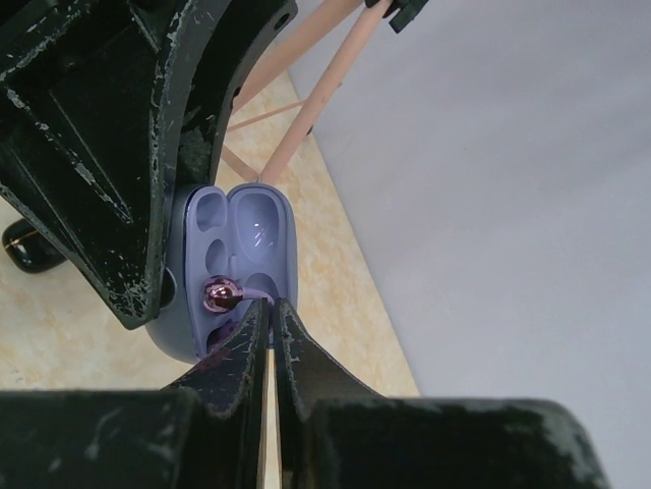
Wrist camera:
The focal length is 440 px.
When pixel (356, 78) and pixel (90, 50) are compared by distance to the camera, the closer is pixel (90, 50).
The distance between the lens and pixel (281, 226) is 16 centimeters.
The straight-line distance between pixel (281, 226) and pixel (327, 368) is 8 centimeters.
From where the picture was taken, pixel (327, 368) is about 9 centimeters away.
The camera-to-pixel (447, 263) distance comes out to 57 centimeters.
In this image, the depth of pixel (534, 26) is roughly 44 centimeters.
